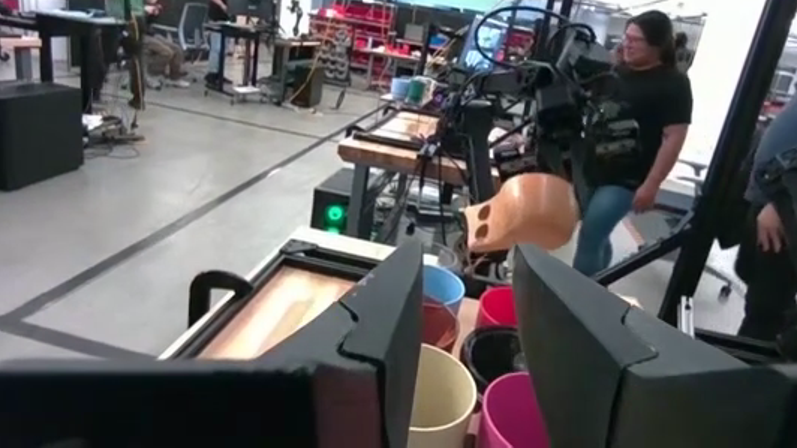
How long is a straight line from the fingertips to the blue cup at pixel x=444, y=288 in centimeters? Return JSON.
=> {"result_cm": 37.2}
